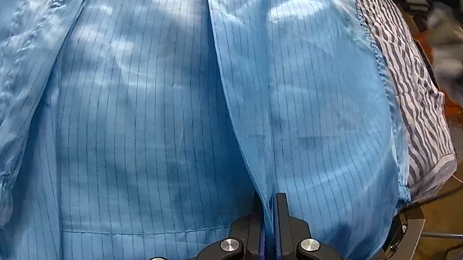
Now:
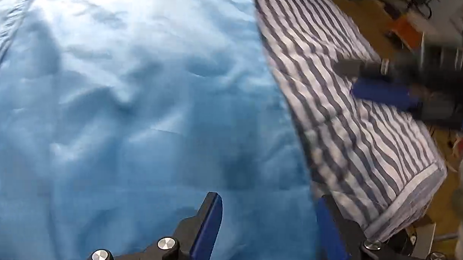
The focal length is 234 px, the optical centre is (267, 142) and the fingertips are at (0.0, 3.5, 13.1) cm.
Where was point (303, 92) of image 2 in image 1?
[391, 68]
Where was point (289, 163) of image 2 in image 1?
[388, 110]
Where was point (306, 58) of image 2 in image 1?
[389, 43]
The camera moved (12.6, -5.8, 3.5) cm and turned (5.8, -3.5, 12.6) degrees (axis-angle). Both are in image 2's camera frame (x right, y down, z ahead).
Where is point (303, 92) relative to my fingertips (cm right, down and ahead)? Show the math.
Match in image 1: (391, 68)
Lens distortion: too large to triangulate
Depth ≈ 25.0 cm
Right of the camera = (x - centre x) * depth / focal length = (303 - 267) * 25.0 / 234 = 3.8 cm
Down from the camera = (y - centre y) * depth / focal length = (92 - 142) * 25.0 / 234 = -5.3 cm
From the fingertips = (right, down, depth) - fingertips = (3.8, -5.3, 25.0) - (0.0, 3.5, 13.1) = (3.8, -8.8, 11.9) cm
Would the fingertips close on that exact spot? no
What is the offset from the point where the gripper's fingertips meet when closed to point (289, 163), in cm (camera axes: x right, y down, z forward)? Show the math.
Match in image 1: (388, 110)
Lens distortion: too large to triangulate
Depth ≈ 18.5 cm
Right of the camera = (x - centre x) * depth / focal length = (289 - 267) * 18.5 / 234 = 1.7 cm
Down from the camera = (y - centre y) * depth / focal length = (163 - 142) * 18.5 / 234 = 1.7 cm
From the fingertips = (right, down, depth) - fingertips = (1.7, 1.7, 18.5) - (0.0, 3.5, 13.1) = (1.7, -1.8, 5.4) cm
Would the fingertips close on that exact spot? no
